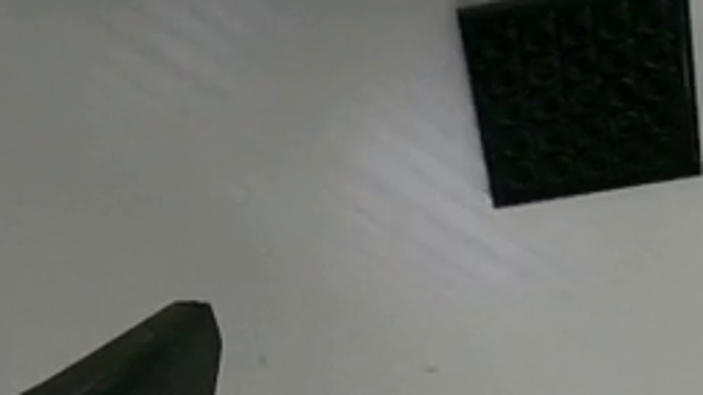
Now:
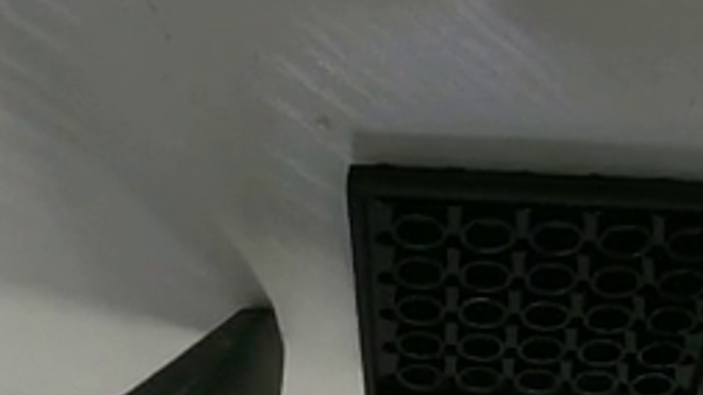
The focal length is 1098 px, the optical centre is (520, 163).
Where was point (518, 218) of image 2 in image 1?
[553, 19]
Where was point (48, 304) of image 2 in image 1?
[281, 147]
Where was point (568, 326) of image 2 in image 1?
[593, 112]
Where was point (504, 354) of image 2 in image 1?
[558, 144]
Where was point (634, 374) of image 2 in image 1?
[639, 145]
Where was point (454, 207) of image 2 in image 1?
[517, 18]
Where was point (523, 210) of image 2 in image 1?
[555, 12]
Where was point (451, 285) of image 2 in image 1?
[521, 82]
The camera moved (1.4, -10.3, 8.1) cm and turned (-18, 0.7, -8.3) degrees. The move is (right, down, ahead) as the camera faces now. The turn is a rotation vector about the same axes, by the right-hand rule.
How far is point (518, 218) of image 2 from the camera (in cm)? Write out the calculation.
Match in image 1: (553, 19)
Lens distortion: small
With the camera's turn undone = (553, 19) rotated by (18, -0.7, 8.3) degrees = (591, -352)
Parallax in y = -352 - 218 = -570 px
Pixels from centre = -352 - 163 = -515 px
Depth = (focal length * move down - pixels from centre * move ahead) / parallax = (1098 * (-10.3) - (-515) * 8.1) / (-570) = (-11309.4 - (-4171.5)) / (-570) = -7137.9 / (-570) = 12.5 cm
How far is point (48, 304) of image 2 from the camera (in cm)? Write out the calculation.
Match in image 1: (281, 147)
Lens distortion: small
With the camera's turn undone = (281, 147) rotated by (18, -0.7, 8.3) degrees = (283, -250)
Parallax in y = -250 - 304 = -554 px
Pixels from centre = -250 - 163 = -413 px
Depth = (focal length * move down - pixels from centre * move ahead) / parallax = (1098 * (-10.3) - (-413) * 8.1) / (-554) = (-11309.4 - (-3345.3)) / (-554) = -7964.1 / (-554) = 14.4 cm
